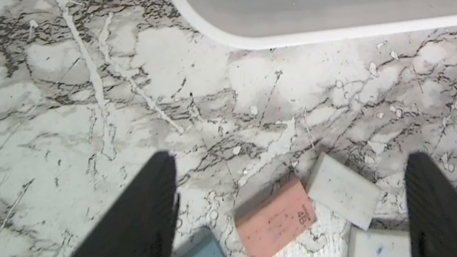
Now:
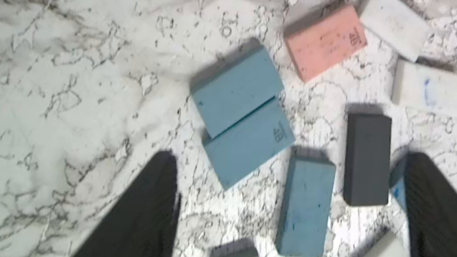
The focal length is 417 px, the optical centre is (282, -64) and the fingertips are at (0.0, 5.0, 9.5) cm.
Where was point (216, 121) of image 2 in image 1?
out of view
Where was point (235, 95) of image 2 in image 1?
out of view
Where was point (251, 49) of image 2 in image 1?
[202, 240]
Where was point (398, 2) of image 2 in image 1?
[346, 170]
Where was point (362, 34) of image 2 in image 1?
[311, 210]
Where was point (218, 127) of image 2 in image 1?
out of view
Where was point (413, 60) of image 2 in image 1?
[366, 228]
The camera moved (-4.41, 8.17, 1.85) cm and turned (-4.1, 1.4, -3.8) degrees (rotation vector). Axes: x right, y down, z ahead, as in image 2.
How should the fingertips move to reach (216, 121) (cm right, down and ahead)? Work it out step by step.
Same point in image 1: out of view, so can't triangulate
Depth by eye ≈ 20.9 cm
Right of the camera ≈ -3.3 cm
Down from the camera ≈ 8.7 cm
From the fingertips = (right, down, depth) - fingertips = (-3.3, 8.7, 20.9) - (0.0, 5.0, 9.5) = (-3.3, 3.7, 11.4) cm
Between the fingers? no
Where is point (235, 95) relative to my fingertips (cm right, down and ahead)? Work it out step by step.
Same point in image 1: out of view, so can't triangulate
Depth by eye ≈ 21.3 cm
Right of the camera ≈ -2.5 cm
Down from the camera ≈ 7.6 cm
From the fingertips = (right, down, depth) - fingertips = (-2.5, 7.6, 21.3) - (0.0, 5.0, 9.5) = (-2.5, 2.6, 11.8) cm
Between the fingers? no
